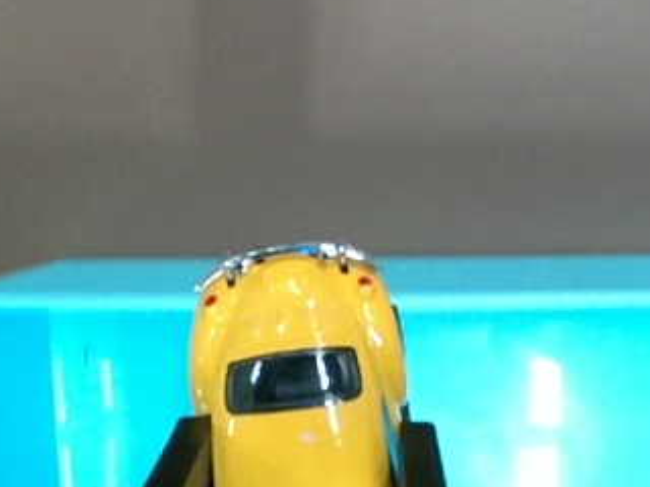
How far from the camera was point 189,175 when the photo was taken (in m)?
0.338

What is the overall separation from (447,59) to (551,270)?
0.097 m

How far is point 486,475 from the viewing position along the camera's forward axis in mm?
351

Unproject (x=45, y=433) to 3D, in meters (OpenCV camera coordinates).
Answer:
(-0.120, 0.082, 0.353)

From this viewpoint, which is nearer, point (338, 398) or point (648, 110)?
point (338, 398)

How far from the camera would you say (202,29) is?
326mm

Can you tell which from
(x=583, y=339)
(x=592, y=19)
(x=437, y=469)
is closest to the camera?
(x=437, y=469)

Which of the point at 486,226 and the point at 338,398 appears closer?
the point at 338,398

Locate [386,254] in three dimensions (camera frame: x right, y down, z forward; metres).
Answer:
(0.027, 0.004, 0.337)

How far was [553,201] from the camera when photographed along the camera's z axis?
1.074 ft

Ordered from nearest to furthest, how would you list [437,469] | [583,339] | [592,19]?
[437,469]
[592,19]
[583,339]

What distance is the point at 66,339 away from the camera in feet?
1.164

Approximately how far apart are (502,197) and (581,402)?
0.317 feet

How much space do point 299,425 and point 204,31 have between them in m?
0.214

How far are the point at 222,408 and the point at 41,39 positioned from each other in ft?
0.758

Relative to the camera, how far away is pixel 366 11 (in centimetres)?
31.9

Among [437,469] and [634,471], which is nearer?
[437,469]

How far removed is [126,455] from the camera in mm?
362

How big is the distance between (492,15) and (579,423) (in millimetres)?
180

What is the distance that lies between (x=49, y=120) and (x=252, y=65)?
9.1 centimetres

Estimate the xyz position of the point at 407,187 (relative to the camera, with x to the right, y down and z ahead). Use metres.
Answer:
(0.035, -0.024, 0.331)

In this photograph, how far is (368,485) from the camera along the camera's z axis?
0.158 metres

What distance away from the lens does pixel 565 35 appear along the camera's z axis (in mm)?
314
